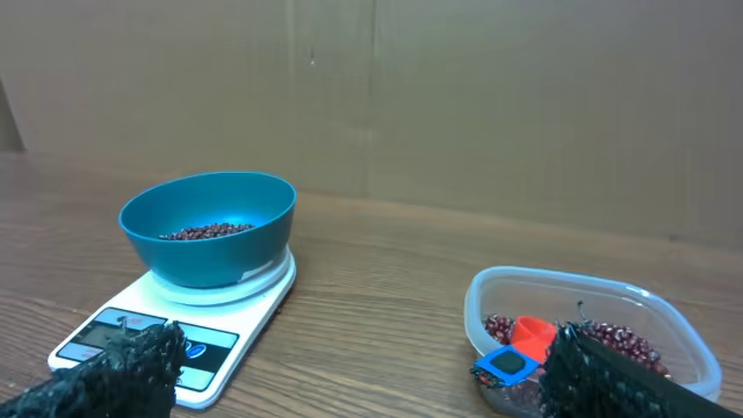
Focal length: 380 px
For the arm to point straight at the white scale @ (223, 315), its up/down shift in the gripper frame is 16.2 cm down.
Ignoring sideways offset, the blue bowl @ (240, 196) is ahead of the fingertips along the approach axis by 35.0 cm.
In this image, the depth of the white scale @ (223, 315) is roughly 34.4 cm.
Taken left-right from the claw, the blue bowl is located 15.8 cm to the left.
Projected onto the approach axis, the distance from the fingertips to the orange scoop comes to 16.6 cm.
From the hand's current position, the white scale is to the left.
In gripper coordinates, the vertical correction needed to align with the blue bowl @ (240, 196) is 10.8 cm down.
